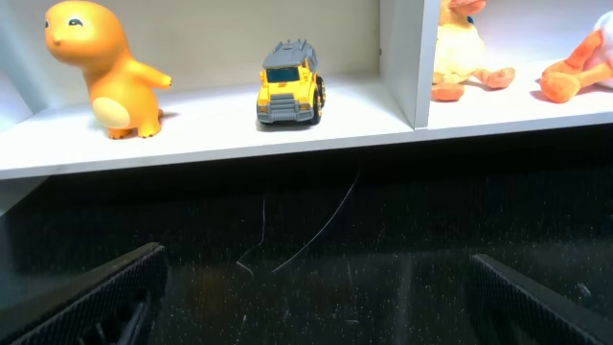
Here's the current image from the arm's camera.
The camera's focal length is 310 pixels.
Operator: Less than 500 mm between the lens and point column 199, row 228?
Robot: yes
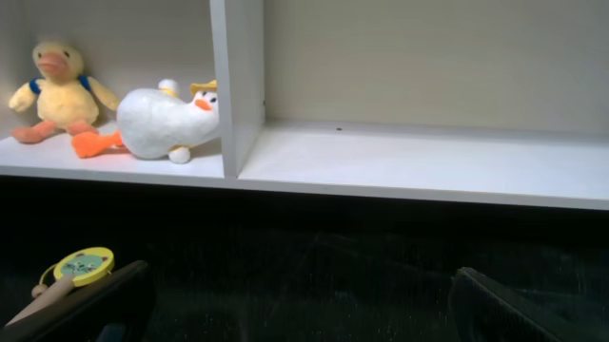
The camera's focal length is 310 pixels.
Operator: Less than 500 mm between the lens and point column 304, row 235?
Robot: yes
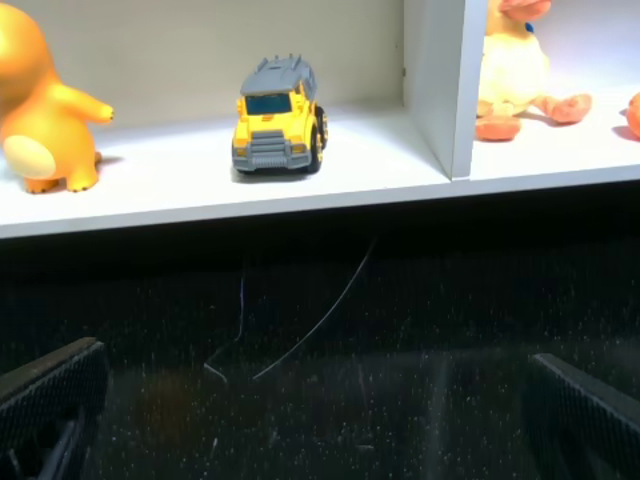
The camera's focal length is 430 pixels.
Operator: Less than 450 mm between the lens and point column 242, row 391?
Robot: yes
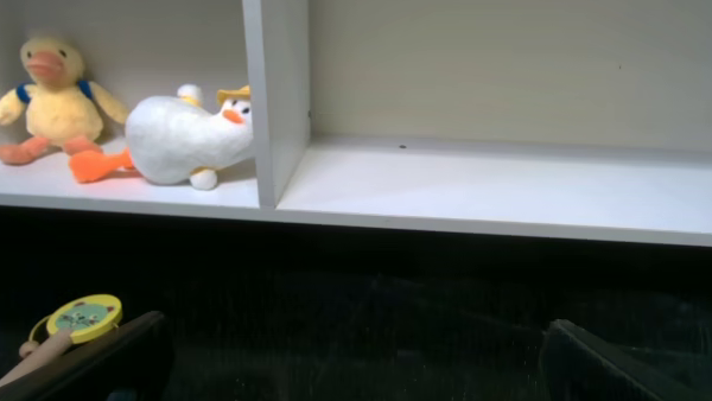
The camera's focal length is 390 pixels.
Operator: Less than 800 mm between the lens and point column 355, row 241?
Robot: yes
